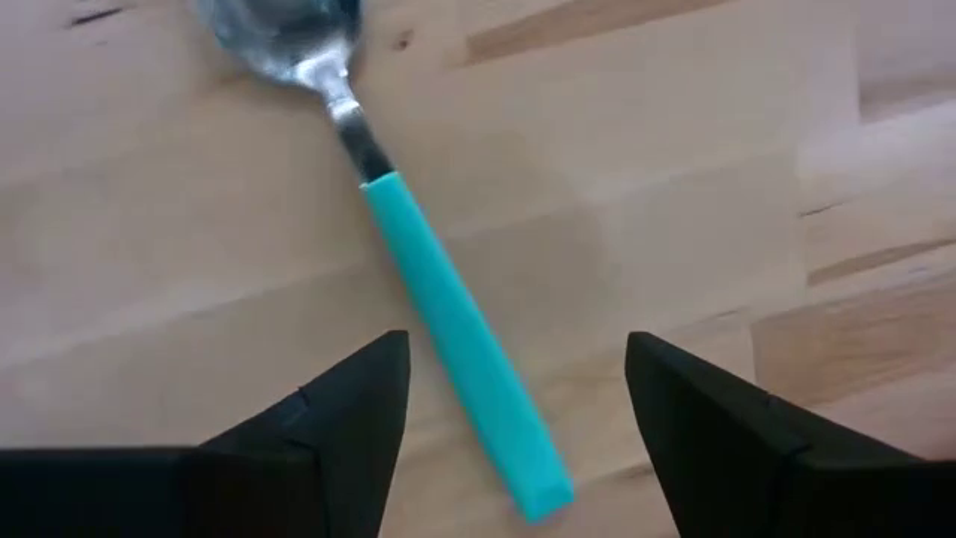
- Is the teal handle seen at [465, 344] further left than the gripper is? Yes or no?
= yes
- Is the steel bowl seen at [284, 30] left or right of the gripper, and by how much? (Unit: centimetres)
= 6.0 left
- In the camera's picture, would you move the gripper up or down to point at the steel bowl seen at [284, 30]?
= up
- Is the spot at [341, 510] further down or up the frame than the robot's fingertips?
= down
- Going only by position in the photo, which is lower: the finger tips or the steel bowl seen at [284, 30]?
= the finger tips
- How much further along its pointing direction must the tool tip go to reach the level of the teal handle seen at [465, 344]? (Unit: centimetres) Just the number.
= 2.7
